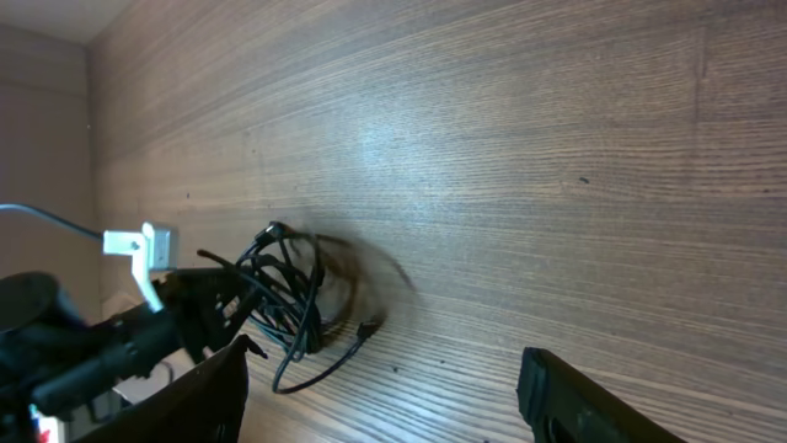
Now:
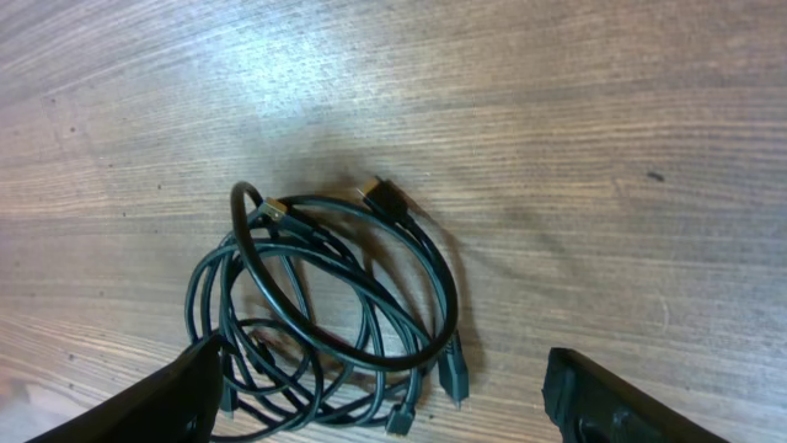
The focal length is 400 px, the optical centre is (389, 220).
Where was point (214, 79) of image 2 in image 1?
[342, 121]
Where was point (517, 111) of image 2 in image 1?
[506, 141]
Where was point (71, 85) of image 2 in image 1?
[261, 125]
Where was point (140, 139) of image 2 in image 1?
[292, 157]
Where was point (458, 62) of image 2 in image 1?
[476, 113]
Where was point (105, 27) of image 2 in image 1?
[289, 93]
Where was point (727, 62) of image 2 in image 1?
[617, 114]
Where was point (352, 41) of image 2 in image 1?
[421, 101]
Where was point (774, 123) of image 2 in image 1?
[645, 148]
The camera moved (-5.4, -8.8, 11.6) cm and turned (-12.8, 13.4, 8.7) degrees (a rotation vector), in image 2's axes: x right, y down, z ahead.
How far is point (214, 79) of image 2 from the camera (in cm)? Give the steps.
Same point in image 1: (342, 121)
Lens distortion: small
Corrected for the turn = (342, 121) rotated by (12.8, -13.4, -8.7) degrees = (209, 26)
Shift in y = 26 - 79 = -53 px
Pixels from centre = 26 - 220 = -194 px
Depth = (focal length · move down - pixels from centre · move ahead) / shift = (400 · (-8.8) - (-194) · 11.6) / (-53) = (-3520 - (-2250.4)) / (-53) = -1269.6 / (-53) = 24.0 cm
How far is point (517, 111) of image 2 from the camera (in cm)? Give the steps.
Same point in image 1: (506, 141)
Lens distortion: small
Corrected for the turn = (506, 141) rotated by (12.8, -13.4, -8.7) degrees = (394, 36)
Shift in x = 394 - 517 = -123 px
Pixels from centre = 394 - 389 = 5 px
Depth = (focal length · move right - pixels from centre · move ahead) / shift = (400 · (-5.4) - 5 · 11.6) / (-123) = (-2160 - 58) / (-123) = -2218 / (-123) = 18.0 cm
